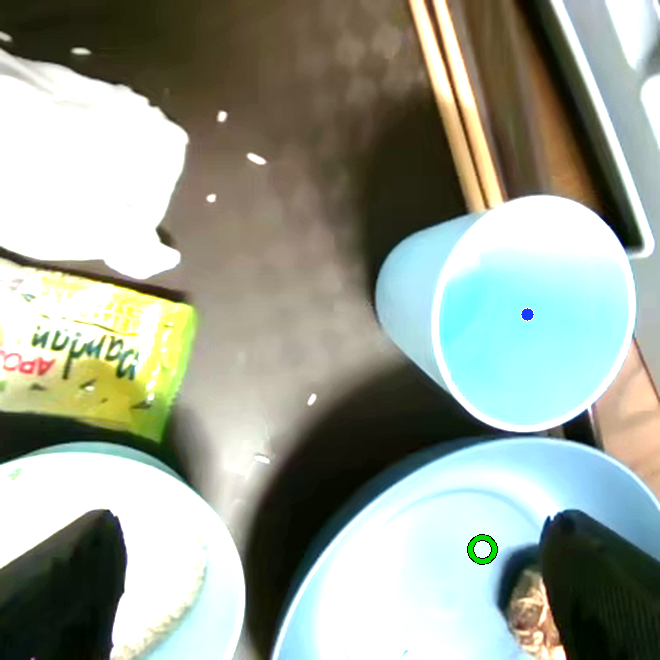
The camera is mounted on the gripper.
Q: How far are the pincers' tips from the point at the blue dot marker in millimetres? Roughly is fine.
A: 174 millimeters
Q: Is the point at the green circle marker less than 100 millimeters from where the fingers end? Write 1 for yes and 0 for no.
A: 0
